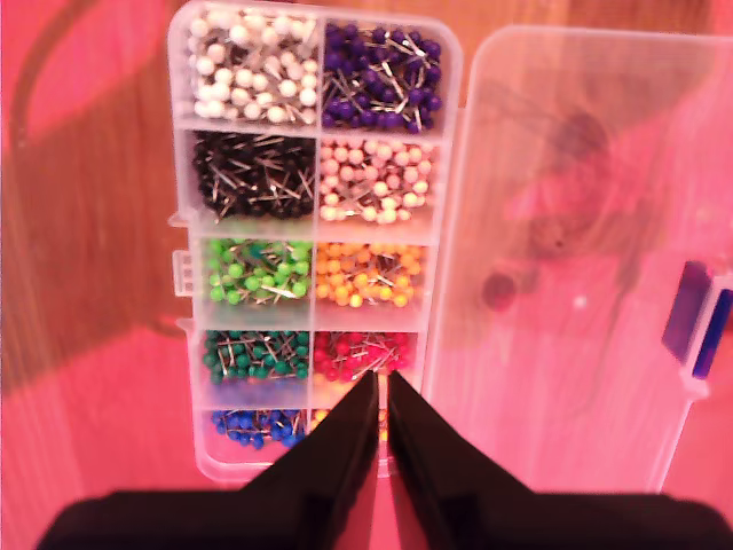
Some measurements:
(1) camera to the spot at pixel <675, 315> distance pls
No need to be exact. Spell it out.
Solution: Five inches
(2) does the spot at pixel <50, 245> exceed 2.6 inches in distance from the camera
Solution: Yes
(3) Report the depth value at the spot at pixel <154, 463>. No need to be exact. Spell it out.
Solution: Seven inches
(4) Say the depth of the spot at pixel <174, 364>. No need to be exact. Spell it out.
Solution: Six inches
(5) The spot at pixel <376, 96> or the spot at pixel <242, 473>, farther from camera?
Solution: The spot at pixel <242, 473>
